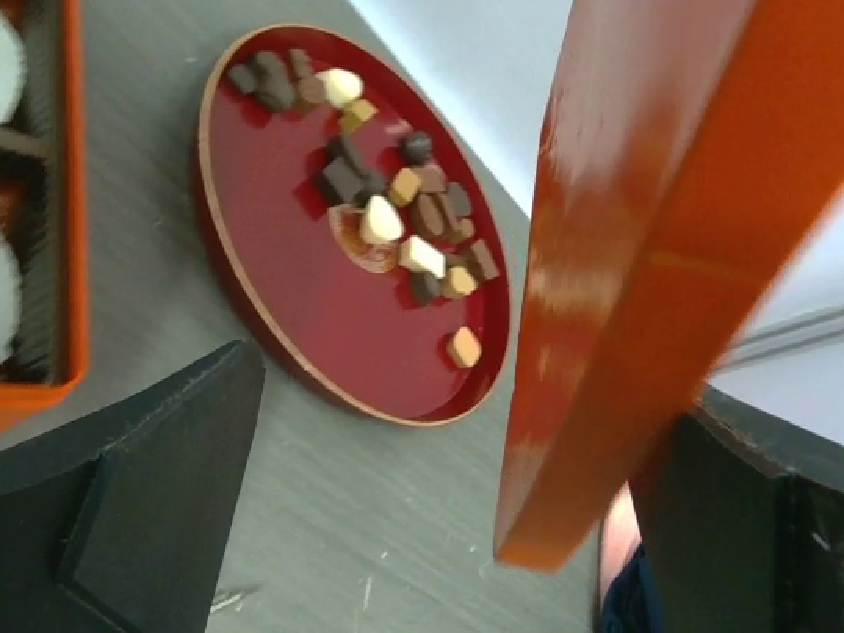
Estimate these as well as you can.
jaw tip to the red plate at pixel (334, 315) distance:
299 millimeters
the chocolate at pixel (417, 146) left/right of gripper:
left
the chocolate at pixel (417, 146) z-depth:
560 millimeters
